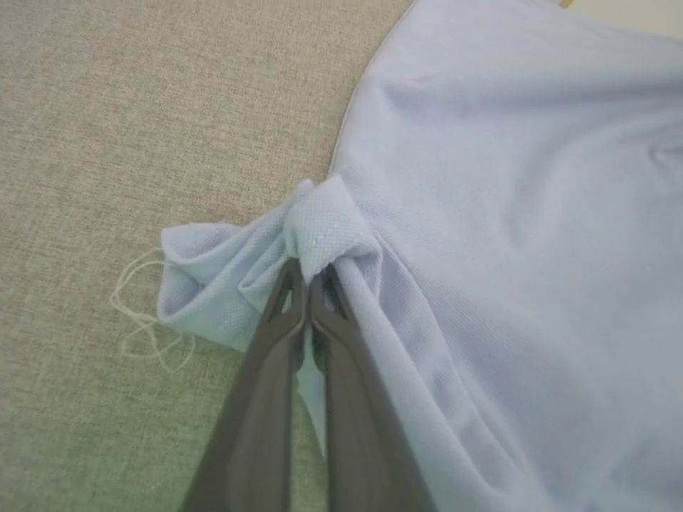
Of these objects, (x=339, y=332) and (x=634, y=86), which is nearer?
(x=339, y=332)

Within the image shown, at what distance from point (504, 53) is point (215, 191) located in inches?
7.21

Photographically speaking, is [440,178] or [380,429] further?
[440,178]

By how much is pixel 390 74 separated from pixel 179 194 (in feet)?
0.39

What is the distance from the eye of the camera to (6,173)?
107mm

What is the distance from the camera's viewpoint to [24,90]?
0.12 meters

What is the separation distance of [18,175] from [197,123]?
0.07 meters

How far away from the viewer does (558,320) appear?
14.8cm

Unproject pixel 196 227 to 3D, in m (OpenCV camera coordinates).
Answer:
(-0.051, -0.010, 0.116)

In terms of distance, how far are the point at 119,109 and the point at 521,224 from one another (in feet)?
0.58

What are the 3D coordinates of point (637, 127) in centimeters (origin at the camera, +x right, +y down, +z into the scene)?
(16.3, -7.1, 20.4)

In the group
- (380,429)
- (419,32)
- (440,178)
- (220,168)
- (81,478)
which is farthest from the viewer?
(419,32)

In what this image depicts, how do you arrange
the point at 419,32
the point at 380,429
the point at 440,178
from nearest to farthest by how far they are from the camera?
the point at 380,429 → the point at 440,178 → the point at 419,32

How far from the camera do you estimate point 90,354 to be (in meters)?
0.10

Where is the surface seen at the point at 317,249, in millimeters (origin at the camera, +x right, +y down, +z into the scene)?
(-7, -2, 95)

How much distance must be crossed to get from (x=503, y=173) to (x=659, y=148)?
0.11 meters

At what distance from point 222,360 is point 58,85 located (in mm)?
132

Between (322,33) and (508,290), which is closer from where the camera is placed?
(508,290)

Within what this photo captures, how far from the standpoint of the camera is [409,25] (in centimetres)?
19.9

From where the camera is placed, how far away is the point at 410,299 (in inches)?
5.12

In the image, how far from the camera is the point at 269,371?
6.7 cm

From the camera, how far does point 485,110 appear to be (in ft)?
0.60

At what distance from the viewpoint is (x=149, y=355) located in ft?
0.34
